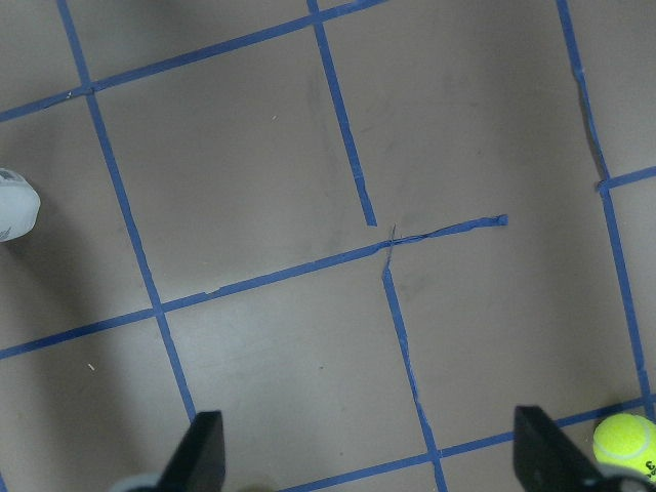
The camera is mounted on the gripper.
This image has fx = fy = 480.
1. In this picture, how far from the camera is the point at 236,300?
50.6 cm
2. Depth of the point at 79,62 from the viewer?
48.0 cm
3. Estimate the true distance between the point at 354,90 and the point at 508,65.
15.6 cm
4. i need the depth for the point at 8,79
48.3 cm
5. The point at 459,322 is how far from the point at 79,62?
47.4 cm
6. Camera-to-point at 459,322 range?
50.4 cm
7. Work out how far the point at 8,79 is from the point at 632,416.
73.2 cm
